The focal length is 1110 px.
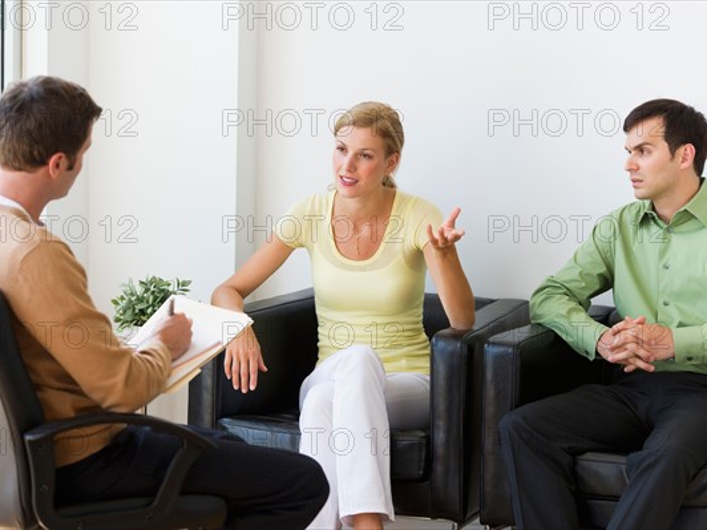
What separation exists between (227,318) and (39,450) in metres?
0.58

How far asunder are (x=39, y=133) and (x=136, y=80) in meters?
2.10

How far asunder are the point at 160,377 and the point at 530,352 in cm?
120

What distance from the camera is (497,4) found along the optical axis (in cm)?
383

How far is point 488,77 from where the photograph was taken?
12.7ft

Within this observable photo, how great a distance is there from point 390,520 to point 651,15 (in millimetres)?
1875

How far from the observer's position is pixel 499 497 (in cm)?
300

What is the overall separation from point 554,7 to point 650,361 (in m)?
1.33

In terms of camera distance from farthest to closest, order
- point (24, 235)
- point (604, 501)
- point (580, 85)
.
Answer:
point (580, 85) → point (604, 501) → point (24, 235)

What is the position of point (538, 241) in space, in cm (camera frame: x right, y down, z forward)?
(64, -8, 385)

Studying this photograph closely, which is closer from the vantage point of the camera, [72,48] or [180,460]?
[180,460]

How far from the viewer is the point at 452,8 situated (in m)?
3.89

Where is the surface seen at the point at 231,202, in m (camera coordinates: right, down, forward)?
(-0.44, -0.23, 4.04)

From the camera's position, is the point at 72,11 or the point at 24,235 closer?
the point at 24,235

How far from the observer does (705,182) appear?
320 cm

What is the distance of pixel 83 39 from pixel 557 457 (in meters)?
2.42

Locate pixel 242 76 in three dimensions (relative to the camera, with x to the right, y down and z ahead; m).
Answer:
(-0.41, -0.69, 4.05)

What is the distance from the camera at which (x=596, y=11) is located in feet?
12.2

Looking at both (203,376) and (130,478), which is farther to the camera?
(203,376)

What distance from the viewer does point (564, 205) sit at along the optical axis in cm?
380

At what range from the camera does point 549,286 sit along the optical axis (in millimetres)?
3325

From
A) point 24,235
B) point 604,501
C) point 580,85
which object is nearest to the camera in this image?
point 24,235

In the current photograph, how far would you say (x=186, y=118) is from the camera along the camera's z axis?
408 centimetres
